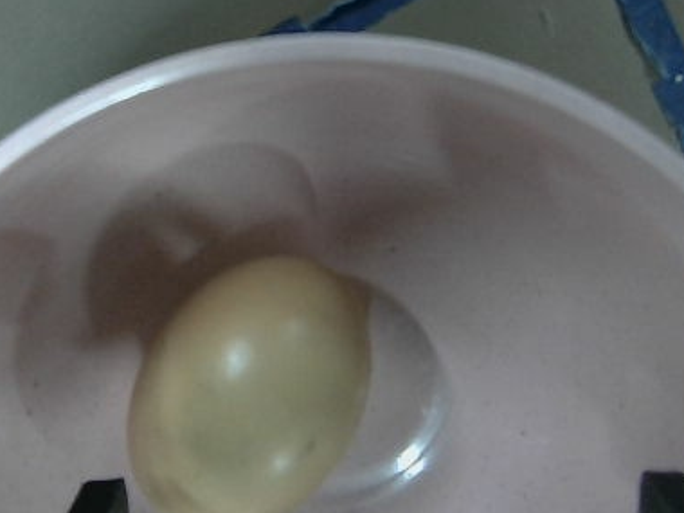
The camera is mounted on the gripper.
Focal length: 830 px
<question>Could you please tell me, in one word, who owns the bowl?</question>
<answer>Unknown</answer>
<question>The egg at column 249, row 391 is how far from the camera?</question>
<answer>~15.8 centimetres</answer>
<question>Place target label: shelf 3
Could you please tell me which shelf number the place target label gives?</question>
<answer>Shelf 3</answer>
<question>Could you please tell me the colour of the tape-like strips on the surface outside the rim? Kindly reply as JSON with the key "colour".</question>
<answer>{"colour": "blue"}</answer>
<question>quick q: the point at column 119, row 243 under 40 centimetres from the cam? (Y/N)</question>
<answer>Y</answer>
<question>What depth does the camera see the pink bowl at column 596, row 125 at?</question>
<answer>~15.1 centimetres</answer>
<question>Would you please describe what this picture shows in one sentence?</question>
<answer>A smooth, pale yellowish egg-shaped object sits in a shiny pale pink bowl, with pieces of blue tape on the grey-green surface behind it.</answer>
